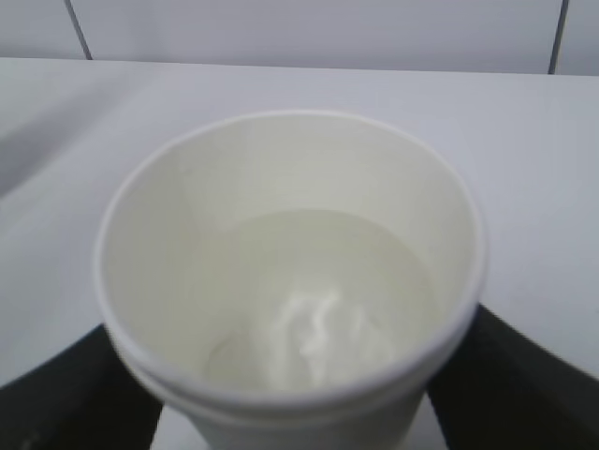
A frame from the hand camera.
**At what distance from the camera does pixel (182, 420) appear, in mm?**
Roughly 157 millimetres from the viewpoint.

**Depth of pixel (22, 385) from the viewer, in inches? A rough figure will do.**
Approximately 3 inches.

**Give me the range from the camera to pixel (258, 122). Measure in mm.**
Roughly 116 millimetres from the viewpoint.

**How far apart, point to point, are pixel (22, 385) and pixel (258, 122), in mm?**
That's roughly 73 millimetres.

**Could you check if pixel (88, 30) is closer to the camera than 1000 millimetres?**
yes

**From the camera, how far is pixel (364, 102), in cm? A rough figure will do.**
It's 31 centimetres away.

